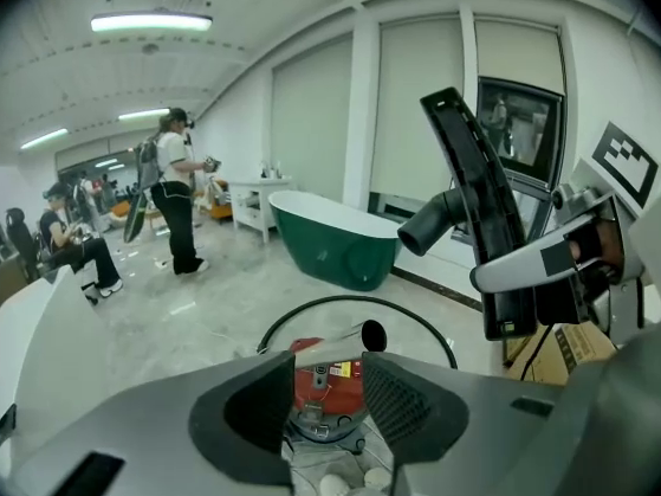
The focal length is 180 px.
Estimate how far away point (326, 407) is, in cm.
38.2
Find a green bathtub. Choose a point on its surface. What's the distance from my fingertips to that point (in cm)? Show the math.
Where the fingertips would meet: pixel (342, 346), depth: about 11.0 cm
Green bathtub: pixel (334, 237), depth: about 126.0 cm
Forward = object depth - fingertip depth = 126.0 - 11.0 = 115.0 cm
Right of the fingertips: about 1.9 cm
Down from the fingertips: about -24.7 cm
Total distance = sqrt(forward^2 + right^2 + down^2) = sqrt(115.0^2 + 1.9^2 + (-24.7)^2) = 117.6 cm
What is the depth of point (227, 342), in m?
0.933
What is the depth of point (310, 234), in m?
1.348
